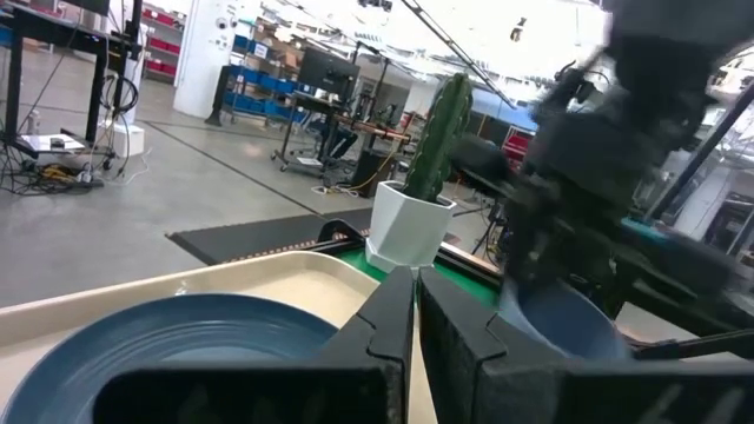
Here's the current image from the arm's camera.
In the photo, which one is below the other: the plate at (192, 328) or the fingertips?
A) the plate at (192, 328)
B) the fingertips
A)

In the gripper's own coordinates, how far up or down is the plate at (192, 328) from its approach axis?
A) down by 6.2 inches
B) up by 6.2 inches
A)

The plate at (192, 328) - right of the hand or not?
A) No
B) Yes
A)

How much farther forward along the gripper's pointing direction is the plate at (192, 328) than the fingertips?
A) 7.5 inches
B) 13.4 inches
A)

